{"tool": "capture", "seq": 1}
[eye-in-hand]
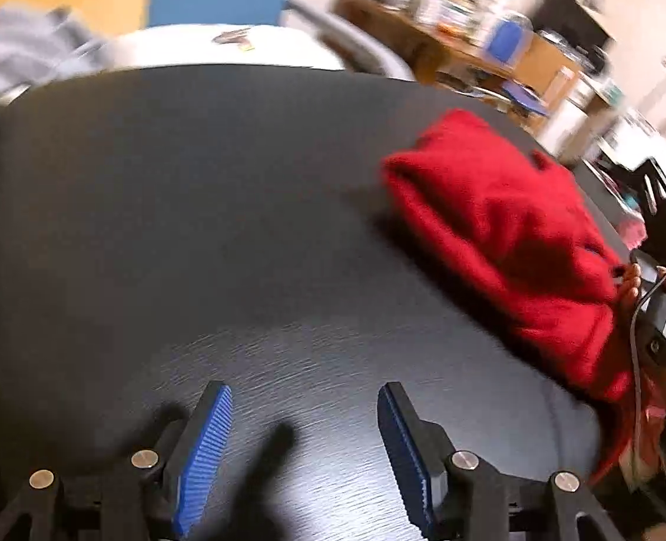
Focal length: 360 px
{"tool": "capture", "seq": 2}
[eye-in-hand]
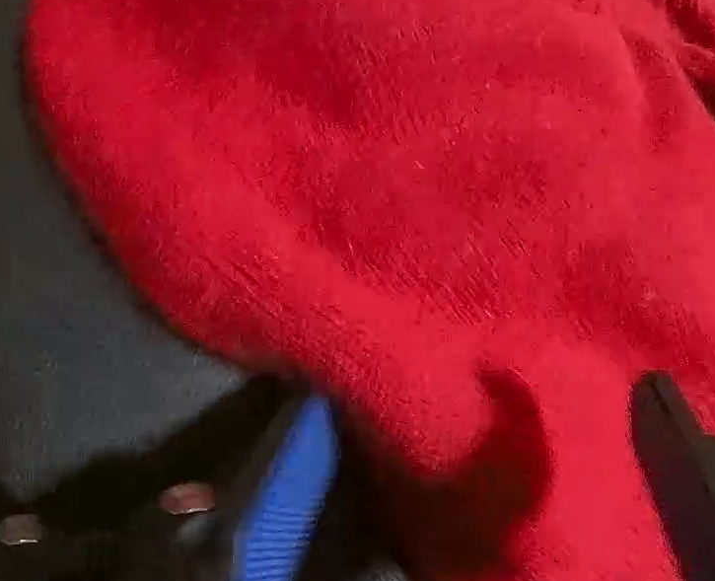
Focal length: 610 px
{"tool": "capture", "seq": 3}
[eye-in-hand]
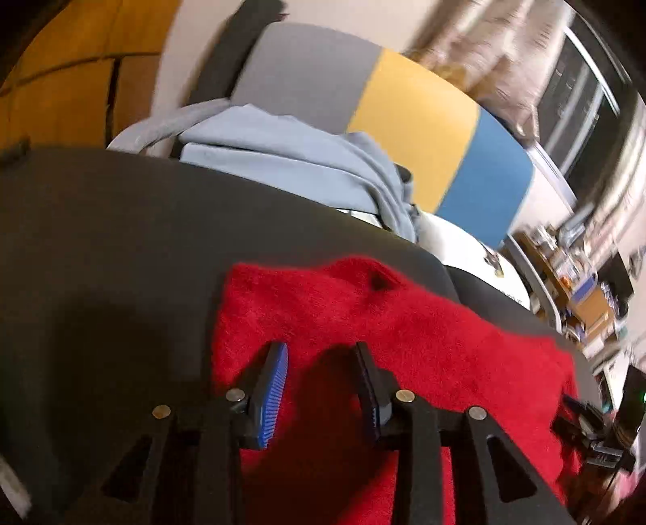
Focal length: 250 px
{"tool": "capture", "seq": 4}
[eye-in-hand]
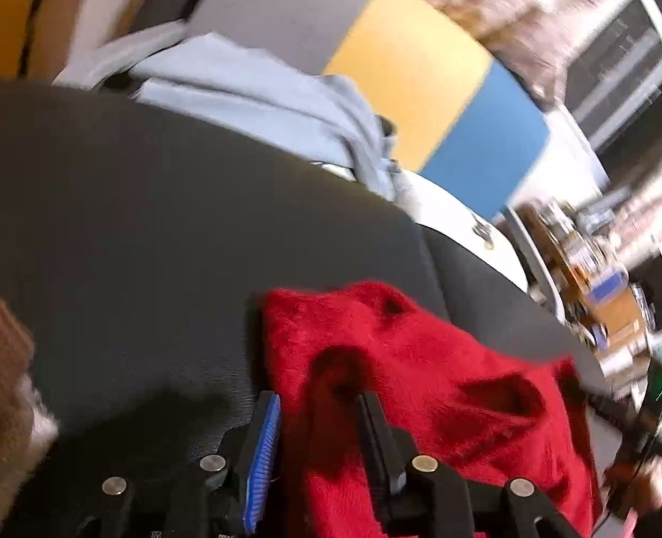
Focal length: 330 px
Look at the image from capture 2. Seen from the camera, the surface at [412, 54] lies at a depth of 6 in.
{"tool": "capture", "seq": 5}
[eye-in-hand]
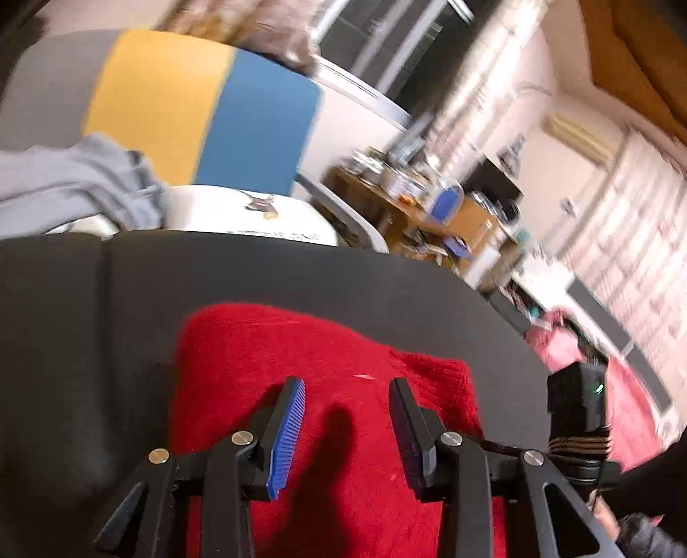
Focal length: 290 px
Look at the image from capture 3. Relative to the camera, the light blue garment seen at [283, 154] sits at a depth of 18 in.
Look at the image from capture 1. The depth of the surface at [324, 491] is 5 in.
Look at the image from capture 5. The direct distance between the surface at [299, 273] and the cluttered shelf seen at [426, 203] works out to 52 in.
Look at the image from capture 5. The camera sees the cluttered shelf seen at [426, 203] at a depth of 60 in.
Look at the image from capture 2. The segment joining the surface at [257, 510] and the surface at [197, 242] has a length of 2 in.
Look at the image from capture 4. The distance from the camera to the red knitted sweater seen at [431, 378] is 8 in.
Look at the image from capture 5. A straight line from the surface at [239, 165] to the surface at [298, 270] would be 24 in long.
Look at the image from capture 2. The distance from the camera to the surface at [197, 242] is 5 in.
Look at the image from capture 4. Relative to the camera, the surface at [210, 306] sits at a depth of 7 in.
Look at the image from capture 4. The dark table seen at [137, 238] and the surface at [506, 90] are 42 in apart.
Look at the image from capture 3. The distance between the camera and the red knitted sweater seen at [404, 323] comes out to 6 in.
